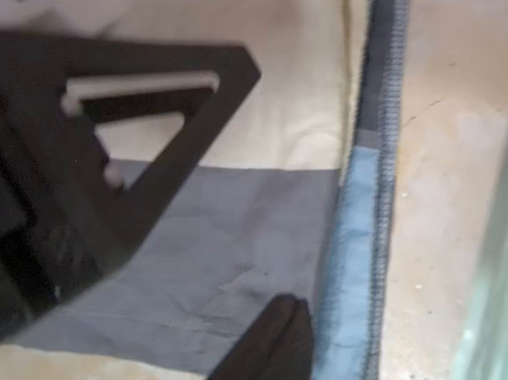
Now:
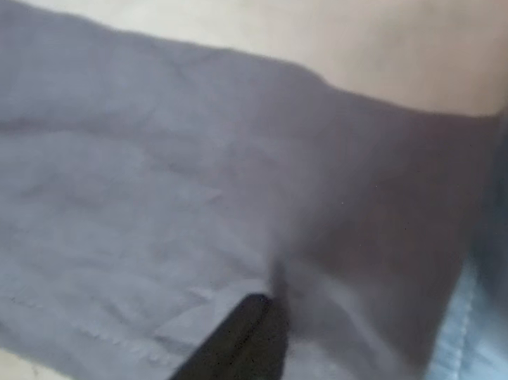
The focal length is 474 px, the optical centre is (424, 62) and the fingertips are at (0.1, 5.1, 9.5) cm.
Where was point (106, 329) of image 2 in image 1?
[174, 319]
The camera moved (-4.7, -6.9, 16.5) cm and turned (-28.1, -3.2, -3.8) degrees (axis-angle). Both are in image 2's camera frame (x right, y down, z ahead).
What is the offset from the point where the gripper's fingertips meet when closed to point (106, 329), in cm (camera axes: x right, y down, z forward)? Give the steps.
In image 1: (174, 319)
Lens distortion: small
With the camera's turn undone = (174, 319) rotated by (28.1, 3.2, 3.8) degrees = (226, 49)
Parallax in y = 49 − 329 = -280 px
Pixels from centre = 49 − 62 = -13 px
Depth = (focal length × move down − pixels from centre × move ahead) / parallax = (474 × (-6.9) − (-13) × 16.5) / (-280) = (-3270.6 − (-214.5)) / (-280) = -3056.1 / (-280) = 10.9 cm
Right of the camera ≈ -7.3 cm
Down from the camera ≈ 5.8 cm
From the fingertips = (right, down, depth) − fingertips = (-7.3, 5.8, 10.9) − (0.1, 5.1, 9.5) = (-7.4, 0.7, 1.4) cm
Would the fingertips close on that exact spot? no
